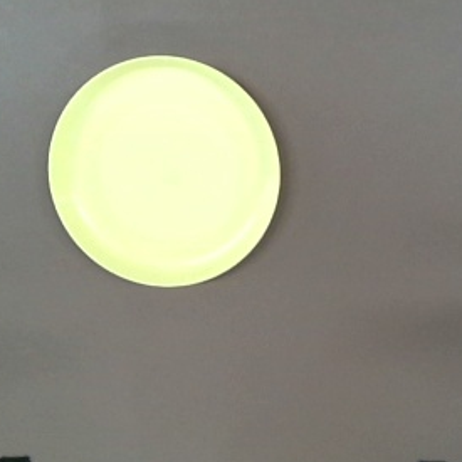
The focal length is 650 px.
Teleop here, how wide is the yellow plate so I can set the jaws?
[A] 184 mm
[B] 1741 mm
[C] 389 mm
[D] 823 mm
[A]

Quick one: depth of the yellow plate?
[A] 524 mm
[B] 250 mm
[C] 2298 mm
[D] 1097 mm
[A]

